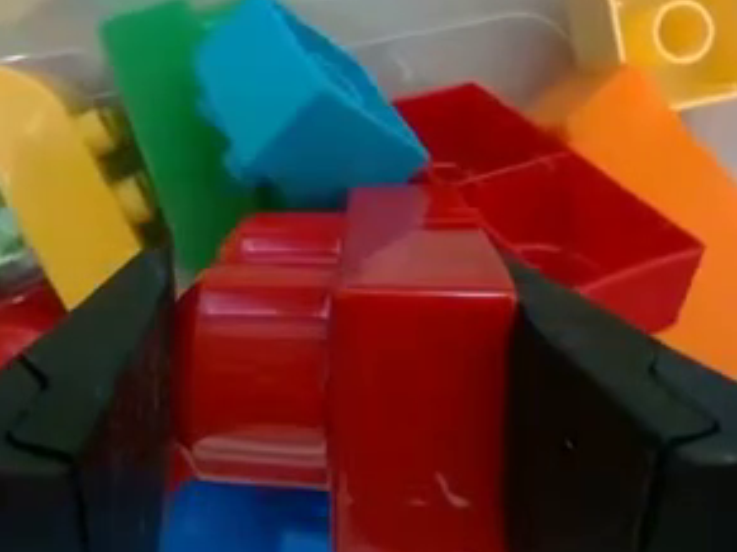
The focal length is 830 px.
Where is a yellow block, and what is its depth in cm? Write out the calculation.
Position in the image: (44, 143)
Edge pixels: (3, 194), (118, 129)
Size in pixels = sqrt((118 - 3)**2 + (194 - 129)**2) = 132 px
True size ~ 2.5 cm
Depth = focal length * true size / size in pixels = 830 * 2.5 / 132 = 15.7 cm
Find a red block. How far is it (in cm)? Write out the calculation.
Position in the image: (568, 221)
Edge pixels: (400, 101), (682, 302)
Size in pixels = sqrt((682 - 400)**2 + (302 - 101)**2) = 346 px
True size ~ 6.2 cm
Depth = focal length * true size / size in pixels = 830 * 6.2 / 346 = 14.9 cm
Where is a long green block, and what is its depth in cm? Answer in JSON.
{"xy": [150, 39], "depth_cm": 15.3}
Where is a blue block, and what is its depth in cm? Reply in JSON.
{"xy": [320, 140], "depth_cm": 12.3}
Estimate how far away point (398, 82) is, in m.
0.194
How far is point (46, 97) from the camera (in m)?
0.159
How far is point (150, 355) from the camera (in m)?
0.081
